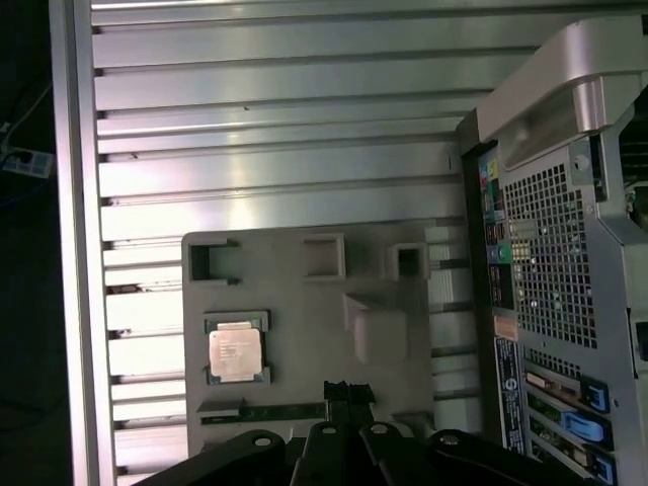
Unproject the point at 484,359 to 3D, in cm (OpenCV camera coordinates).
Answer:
(14.1, 9.8, 35.0)

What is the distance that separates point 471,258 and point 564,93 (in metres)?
0.161

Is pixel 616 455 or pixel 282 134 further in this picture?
pixel 282 134

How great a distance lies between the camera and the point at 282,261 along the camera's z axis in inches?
13.97

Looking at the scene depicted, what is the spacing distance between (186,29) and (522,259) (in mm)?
352

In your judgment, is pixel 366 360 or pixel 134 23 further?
pixel 134 23

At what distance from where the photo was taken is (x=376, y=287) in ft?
1.176

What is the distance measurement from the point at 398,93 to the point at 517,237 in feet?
0.563

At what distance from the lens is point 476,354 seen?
0.363 meters

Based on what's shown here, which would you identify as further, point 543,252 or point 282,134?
point 282,134

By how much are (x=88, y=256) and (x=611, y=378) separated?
39.6 cm

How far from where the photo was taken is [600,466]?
0.227 meters

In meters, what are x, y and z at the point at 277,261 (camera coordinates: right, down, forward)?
(-0.041, 0.012, 0.355)

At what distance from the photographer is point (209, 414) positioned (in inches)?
12.77

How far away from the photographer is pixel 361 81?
1.216ft

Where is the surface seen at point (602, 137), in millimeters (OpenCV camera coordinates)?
(153, -61, 218)

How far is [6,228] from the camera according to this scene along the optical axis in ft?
3.696

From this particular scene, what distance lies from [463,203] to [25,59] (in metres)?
1.380

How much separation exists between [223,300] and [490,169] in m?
0.254

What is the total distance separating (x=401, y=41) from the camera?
1.225 feet

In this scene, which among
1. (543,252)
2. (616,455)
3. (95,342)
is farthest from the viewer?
(95,342)

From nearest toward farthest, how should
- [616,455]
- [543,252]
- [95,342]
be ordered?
[616,455] < [543,252] < [95,342]

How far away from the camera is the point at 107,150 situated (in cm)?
35.9
